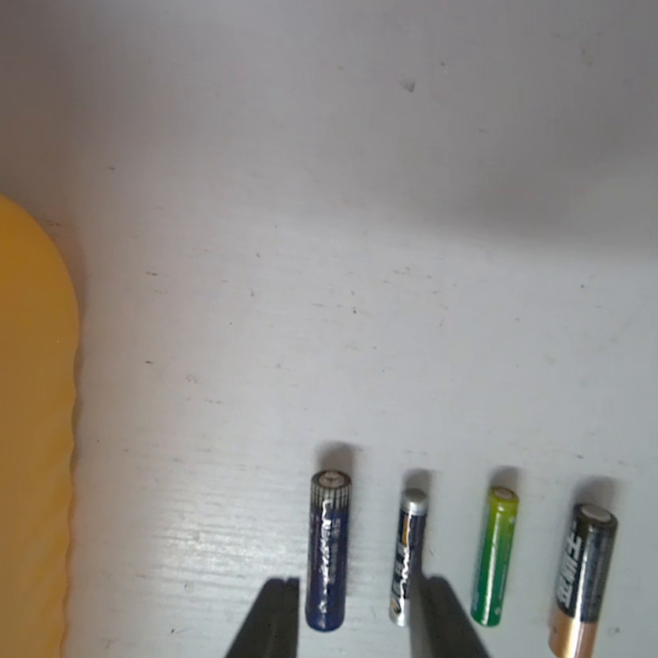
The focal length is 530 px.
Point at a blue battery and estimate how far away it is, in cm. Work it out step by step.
Pixel: (328, 486)
Opposite edges: (323, 631), (332, 471)
Size in the image = √((332 − 323)² + (631 − 471)²) = 160 px
Actual size ≈ 5.0 cm
Depth = focal length × actual size / size in the image = 530 × 5.0 / 160 = 16.6 cm
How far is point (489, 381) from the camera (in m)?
0.172
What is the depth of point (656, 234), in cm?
16.6
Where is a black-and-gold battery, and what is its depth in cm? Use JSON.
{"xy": [591, 531], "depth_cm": 16.8}
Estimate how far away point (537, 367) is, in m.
0.172
